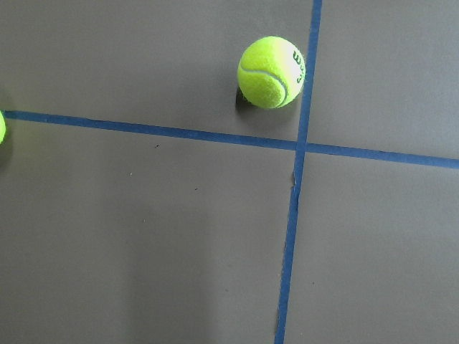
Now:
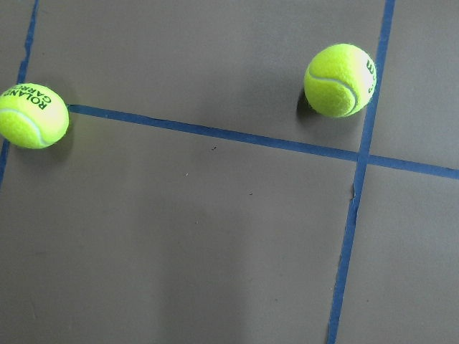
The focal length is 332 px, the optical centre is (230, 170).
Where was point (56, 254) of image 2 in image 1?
[3, 264]
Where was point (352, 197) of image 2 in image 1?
[293, 185]
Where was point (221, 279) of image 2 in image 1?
[172, 275]
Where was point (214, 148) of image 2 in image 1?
[156, 146]
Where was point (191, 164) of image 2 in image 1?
[134, 163]
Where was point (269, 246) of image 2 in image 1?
[217, 238]
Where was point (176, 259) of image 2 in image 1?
[125, 259]
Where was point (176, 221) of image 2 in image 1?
[123, 221]
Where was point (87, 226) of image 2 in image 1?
[33, 233]
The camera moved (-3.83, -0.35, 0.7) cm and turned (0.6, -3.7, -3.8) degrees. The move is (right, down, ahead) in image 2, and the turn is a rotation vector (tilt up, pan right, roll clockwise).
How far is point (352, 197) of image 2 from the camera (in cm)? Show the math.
Same point in image 1: (293, 185)
Lens distortion: small
With the camera's turn undone = (293, 185) rotated by (-0.6, 3.7, 3.8) degrees = (314, 194)
Shift in x = 314 − 352 = -38 px
Pixels from centre = 314 − 230 = 84 px
Depth = (focal length × move right − pixels from centre × move ahead) ÷ shift = (332 × (-3.83) − 84 × 0.7) ÷ (-38) = (-1271.56 − 58.8) ÷ (-38) = -1330.36 ÷ (-38) = 35.0 cm
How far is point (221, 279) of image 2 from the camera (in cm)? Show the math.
Same point in image 1: (172, 275)
Lens distortion: small
With the camera's turn undone = (172, 275) rotated by (-0.6, 3.7, 3.8) degrees = (187, 274)
Shift in x = 187 − 221 = -34 px
Pixels from centre = 187 − 230 = -43 px
Depth = (focal length × move right − pixels from centre × move ahead) ÷ shift = (332 × (-3.83) − (-43) × 0.7) ÷ (-34) = (-1271.56 − (-30.1)) ÷ (-34) = -1241.46 ÷ (-34) = 36.5 cm
